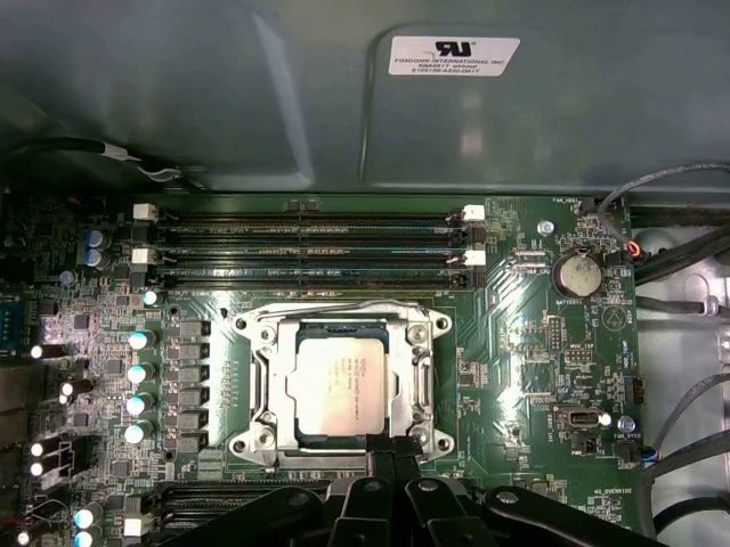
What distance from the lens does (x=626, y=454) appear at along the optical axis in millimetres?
205

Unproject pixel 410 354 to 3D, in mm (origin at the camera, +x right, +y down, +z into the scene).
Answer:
(21, 35, 206)

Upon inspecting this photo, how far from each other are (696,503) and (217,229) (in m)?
0.27

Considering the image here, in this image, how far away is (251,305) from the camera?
21.3 centimetres

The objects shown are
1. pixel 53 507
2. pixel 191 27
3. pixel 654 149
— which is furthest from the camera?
pixel 53 507

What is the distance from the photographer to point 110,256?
212 mm

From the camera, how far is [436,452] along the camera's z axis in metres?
0.21

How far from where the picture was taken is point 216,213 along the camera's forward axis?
0.703ft

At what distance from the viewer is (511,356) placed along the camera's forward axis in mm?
214

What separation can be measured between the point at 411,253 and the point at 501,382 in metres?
0.07

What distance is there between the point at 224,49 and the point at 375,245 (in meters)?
0.12

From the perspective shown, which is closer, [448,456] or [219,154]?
[219,154]

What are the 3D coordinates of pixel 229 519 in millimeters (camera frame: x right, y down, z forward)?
(-29, 51, 95)

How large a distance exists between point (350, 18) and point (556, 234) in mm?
161

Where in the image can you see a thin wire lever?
(331, 309)

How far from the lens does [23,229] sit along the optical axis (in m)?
0.21

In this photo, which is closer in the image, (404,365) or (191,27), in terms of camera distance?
(191,27)

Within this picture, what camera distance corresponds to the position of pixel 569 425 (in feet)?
0.68
